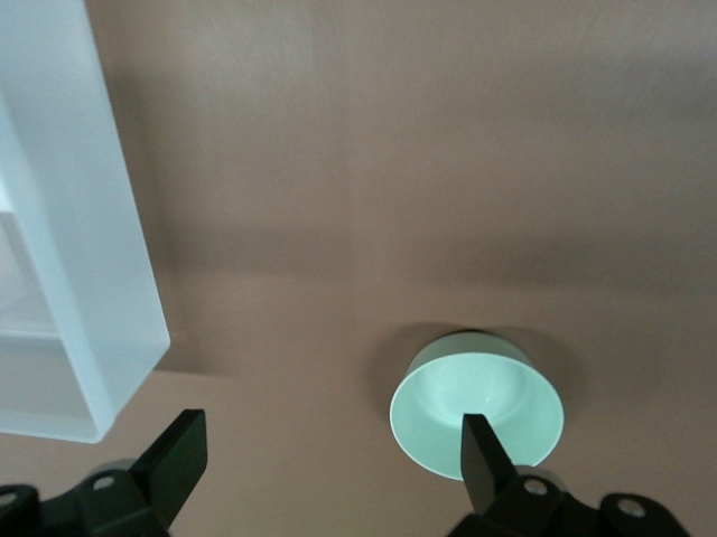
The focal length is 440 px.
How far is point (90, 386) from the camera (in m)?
0.282
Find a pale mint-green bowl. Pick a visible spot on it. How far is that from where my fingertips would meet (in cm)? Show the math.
Where the fingertips would meet: pixel (334, 437), depth ≈ 16.4 cm
Pale mint-green bowl: pixel (468, 371), depth ≈ 34.1 cm
Ahead = object depth - fingertip depth = 34.1 - 16.4 = 17.7 cm
Right of the fingertips ≈ 9.4 cm
Down from the fingertips ≈ 1.6 cm
Total distance = √(ahead² + right² + down²) = √(17.7² + 9.4² + 1.6²) = 20.1 cm
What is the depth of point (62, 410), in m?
0.322
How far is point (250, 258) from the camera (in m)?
0.333
